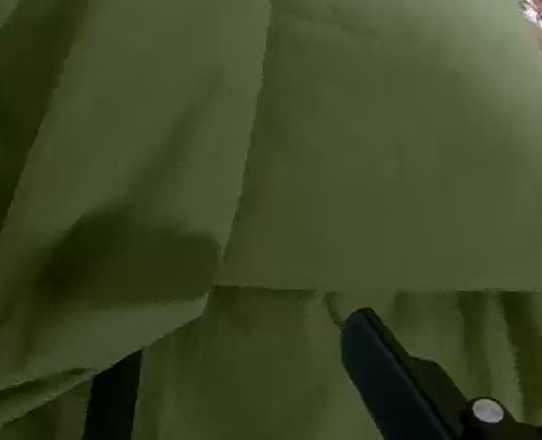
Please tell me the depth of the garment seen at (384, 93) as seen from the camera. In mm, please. 209
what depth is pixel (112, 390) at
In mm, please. 133
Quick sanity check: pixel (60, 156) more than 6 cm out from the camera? yes
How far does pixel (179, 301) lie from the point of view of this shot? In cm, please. 13.2
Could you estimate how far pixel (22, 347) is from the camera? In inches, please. 4.2
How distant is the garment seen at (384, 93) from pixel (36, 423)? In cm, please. 19.6
